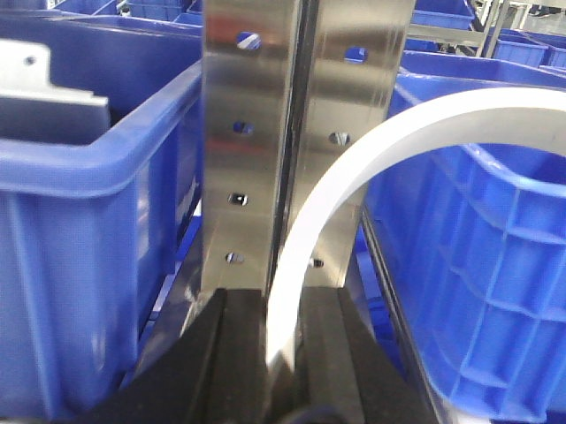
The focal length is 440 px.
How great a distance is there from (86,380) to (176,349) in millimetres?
202

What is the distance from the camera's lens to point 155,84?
0.589m

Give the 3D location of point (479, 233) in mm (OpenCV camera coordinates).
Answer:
(121, 24, 260)

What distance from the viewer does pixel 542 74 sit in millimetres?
755

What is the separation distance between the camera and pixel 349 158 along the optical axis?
0.394 feet

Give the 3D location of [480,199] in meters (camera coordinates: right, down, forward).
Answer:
(0.120, 0.004, 0.257)

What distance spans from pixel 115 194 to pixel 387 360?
0.152 meters

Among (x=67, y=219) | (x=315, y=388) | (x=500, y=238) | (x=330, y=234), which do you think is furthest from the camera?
(x=330, y=234)

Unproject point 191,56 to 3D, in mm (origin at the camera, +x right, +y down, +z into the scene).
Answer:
(-105, -174, 566)

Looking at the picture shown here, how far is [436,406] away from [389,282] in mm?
137

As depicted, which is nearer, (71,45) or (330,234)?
(330,234)

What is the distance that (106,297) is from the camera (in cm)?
23.7

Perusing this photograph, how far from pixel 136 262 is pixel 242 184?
80 millimetres

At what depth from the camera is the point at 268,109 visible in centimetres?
25.3

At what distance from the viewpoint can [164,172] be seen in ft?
0.871

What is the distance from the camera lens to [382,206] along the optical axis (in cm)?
50.6

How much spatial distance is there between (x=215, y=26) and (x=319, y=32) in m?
0.056

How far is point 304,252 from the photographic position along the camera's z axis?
0.109 m

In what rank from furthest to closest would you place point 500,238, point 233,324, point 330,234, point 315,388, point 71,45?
point 71,45 → point 330,234 → point 500,238 → point 233,324 → point 315,388

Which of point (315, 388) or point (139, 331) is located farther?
point (139, 331)

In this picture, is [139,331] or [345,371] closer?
[345,371]

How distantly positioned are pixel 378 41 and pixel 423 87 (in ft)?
1.050

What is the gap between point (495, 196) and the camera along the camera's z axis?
0.795ft
